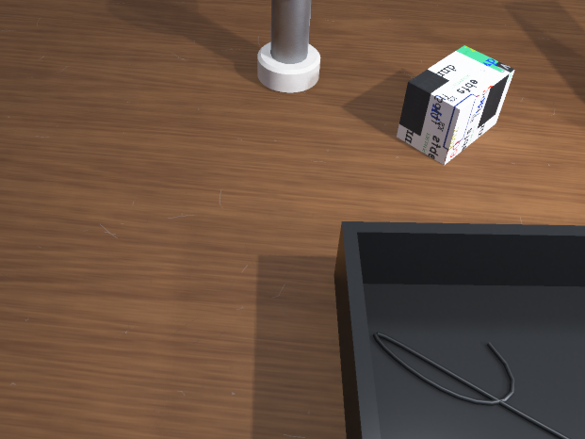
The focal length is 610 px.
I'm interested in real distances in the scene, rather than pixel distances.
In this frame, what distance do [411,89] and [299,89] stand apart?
160 mm

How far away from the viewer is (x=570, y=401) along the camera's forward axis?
0.499 meters

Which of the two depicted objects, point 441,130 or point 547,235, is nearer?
point 547,235

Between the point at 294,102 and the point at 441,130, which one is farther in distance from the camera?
the point at 294,102

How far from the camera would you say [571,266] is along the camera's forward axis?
555 mm

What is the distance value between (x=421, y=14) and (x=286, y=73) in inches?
11.92

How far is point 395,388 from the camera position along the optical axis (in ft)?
1.641

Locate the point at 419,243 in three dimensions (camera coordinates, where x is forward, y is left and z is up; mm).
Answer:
(529, -110, -21)

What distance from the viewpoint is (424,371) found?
51.2cm

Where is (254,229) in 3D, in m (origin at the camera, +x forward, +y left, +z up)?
(0.614, 0.038, -0.010)

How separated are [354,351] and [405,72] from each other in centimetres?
49.0

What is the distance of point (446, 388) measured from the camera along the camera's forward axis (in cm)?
49.8

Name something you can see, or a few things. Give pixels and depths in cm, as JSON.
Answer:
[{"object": "box", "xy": [453, 103], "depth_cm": 63.9}]

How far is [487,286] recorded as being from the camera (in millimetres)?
574

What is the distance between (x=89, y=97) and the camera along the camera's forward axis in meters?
0.750

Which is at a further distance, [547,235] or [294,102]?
[294,102]

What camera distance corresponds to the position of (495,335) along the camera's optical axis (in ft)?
1.764

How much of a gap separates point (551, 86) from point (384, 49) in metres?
0.229
